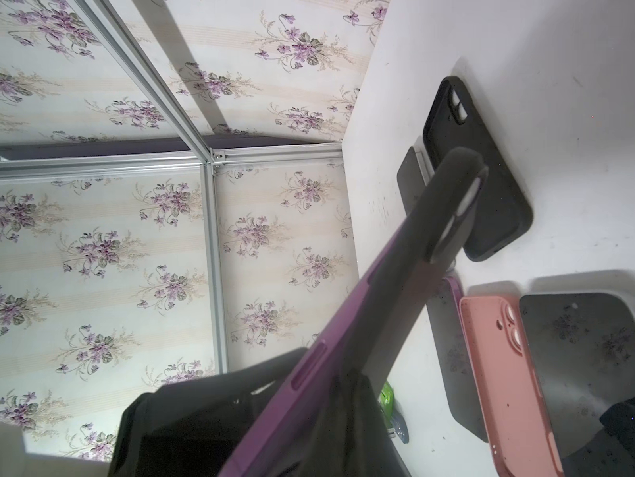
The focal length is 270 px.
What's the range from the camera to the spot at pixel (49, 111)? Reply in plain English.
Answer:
The depth is 0.649 m.
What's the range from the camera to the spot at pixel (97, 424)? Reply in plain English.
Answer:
The depth is 0.708 m.
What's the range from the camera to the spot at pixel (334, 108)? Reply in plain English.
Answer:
The depth is 0.647 m.
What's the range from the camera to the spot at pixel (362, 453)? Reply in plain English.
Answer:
The depth is 0.061 m.
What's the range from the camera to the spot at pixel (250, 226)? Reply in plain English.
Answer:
The depth is 0.794 m.
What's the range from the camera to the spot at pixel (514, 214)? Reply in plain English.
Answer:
The depth is 0.179 m.
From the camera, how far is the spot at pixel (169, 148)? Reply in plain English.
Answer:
0.786 m, roughly.
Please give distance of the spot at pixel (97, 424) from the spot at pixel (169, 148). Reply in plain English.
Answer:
It comes to 0.667 m.
